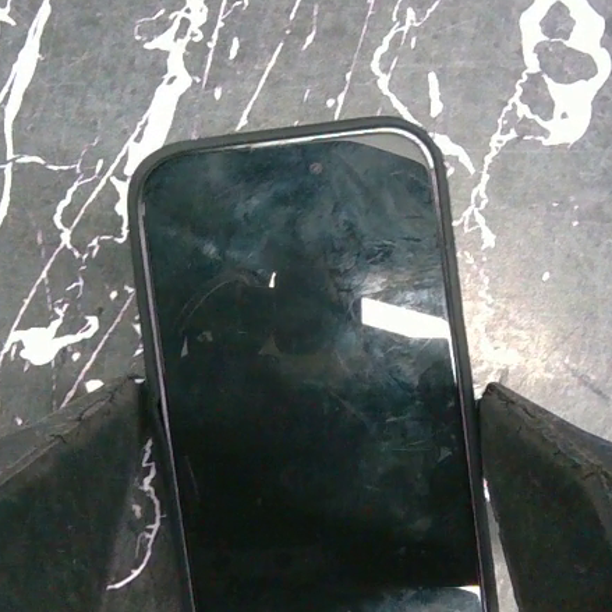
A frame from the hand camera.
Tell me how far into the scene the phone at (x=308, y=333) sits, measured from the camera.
About 139 mm from the camera.
